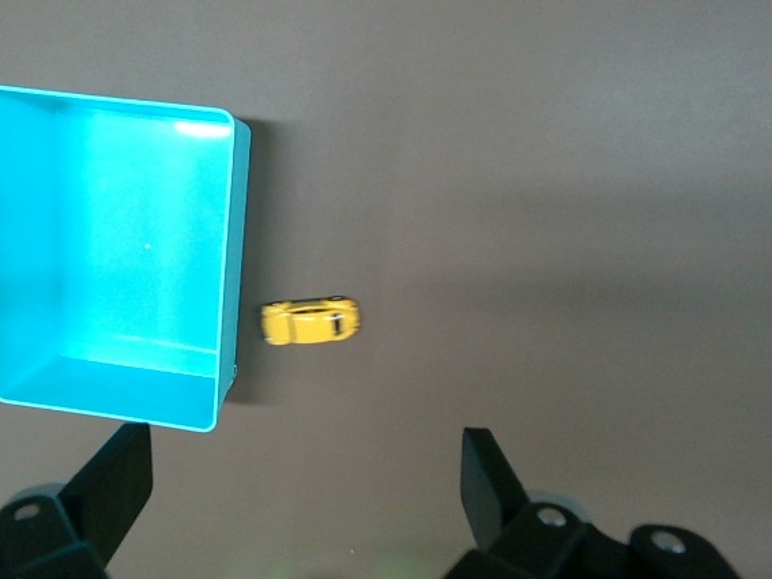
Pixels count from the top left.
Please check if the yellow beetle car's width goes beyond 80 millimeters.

No.

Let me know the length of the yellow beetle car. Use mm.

107 millimeters.

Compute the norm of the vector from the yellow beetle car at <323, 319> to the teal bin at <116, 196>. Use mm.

273 millimeters.

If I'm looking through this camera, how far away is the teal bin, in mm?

597 millimeters.

